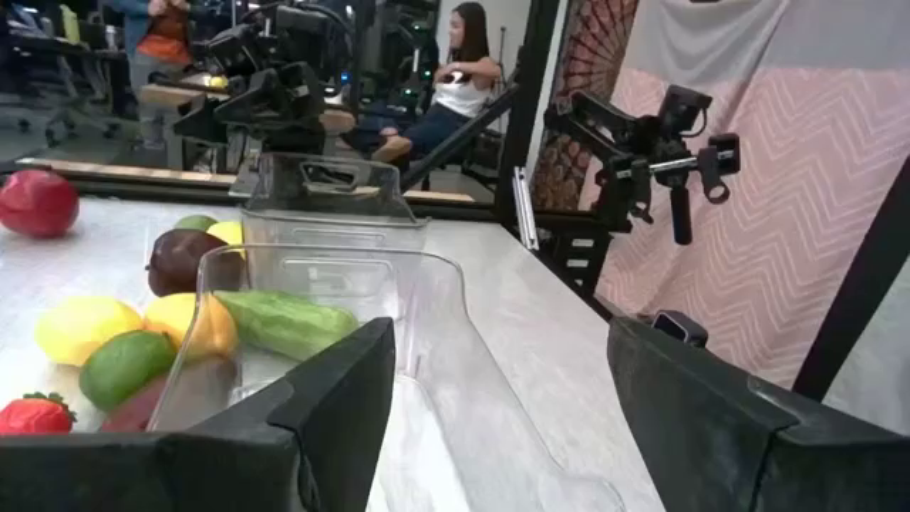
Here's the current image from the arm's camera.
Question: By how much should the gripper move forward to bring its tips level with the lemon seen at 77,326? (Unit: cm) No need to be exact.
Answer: 17 centimeters

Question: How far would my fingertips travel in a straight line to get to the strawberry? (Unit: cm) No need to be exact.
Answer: 27 centimeters

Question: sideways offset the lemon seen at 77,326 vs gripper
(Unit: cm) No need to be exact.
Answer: Left 26 centimeters

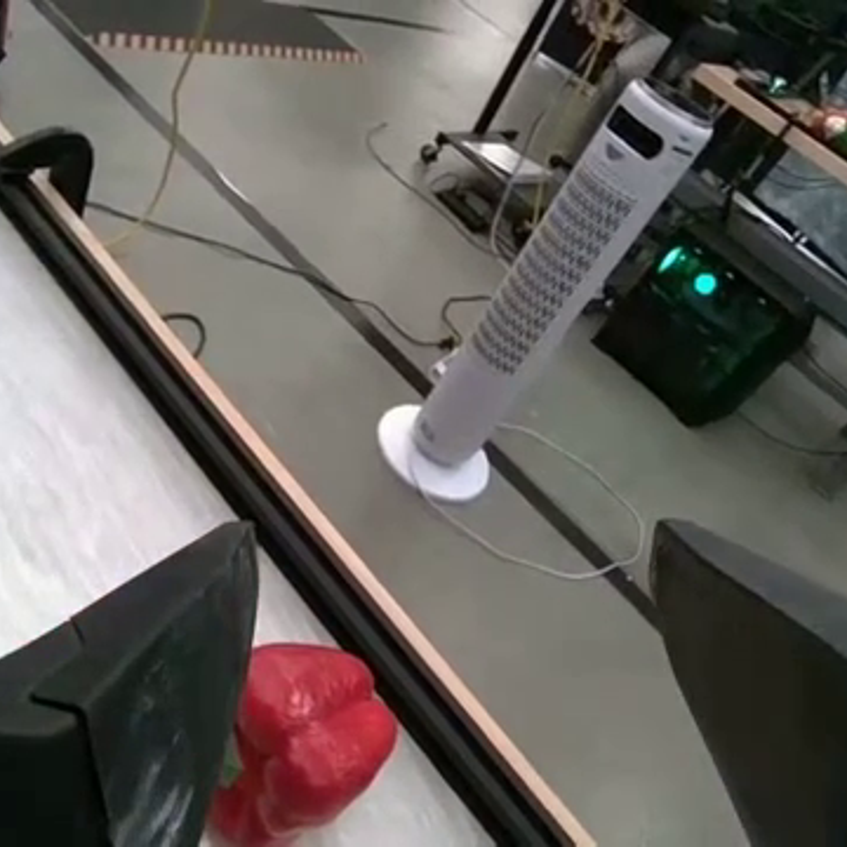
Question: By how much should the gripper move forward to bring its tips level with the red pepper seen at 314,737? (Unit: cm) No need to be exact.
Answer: 13 centimeters

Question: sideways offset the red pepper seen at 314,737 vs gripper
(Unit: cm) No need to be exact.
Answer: Left 4 centimeters

